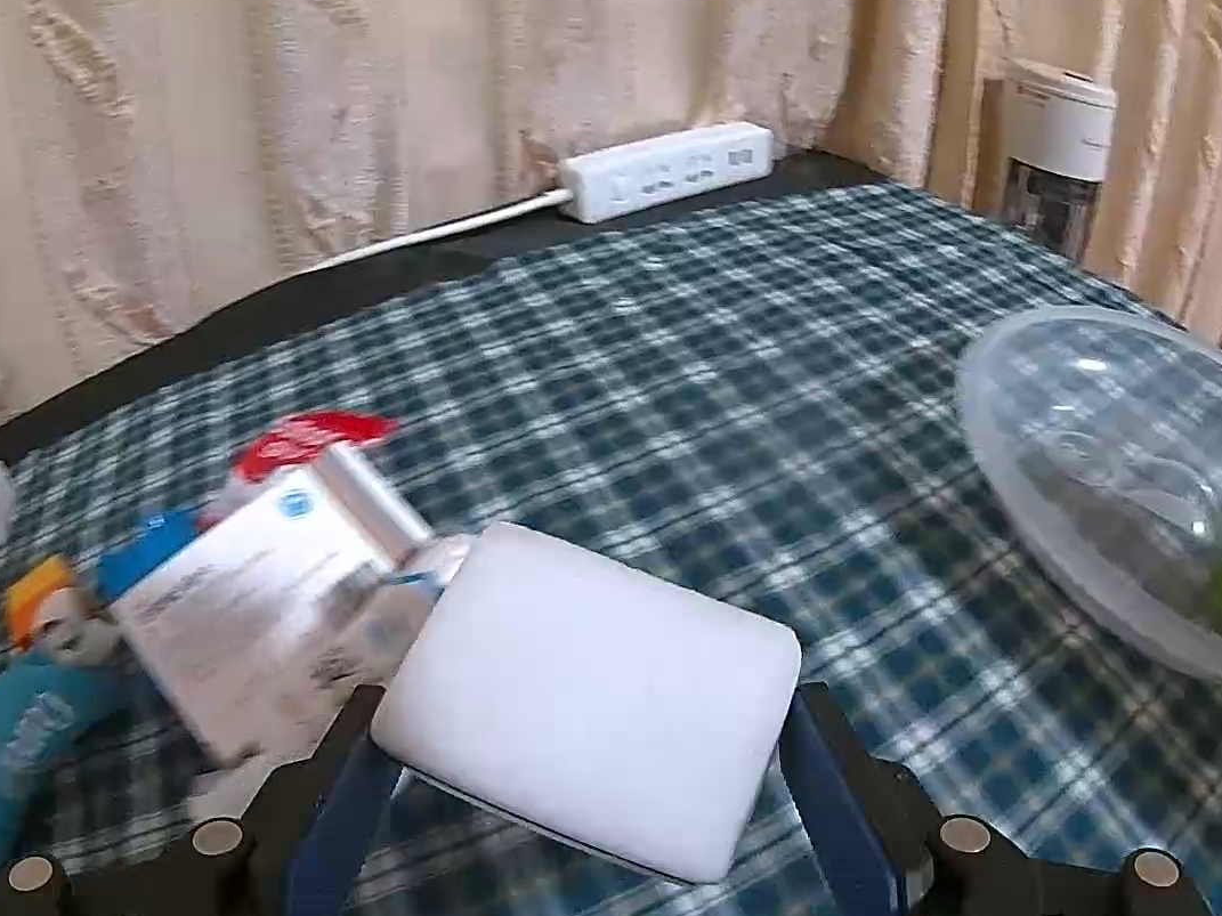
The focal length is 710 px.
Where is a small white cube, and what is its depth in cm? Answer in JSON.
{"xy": [606, 705], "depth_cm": 10.3}
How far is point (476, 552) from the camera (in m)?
0.118
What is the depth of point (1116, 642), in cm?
19.2
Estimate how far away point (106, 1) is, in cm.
25.3
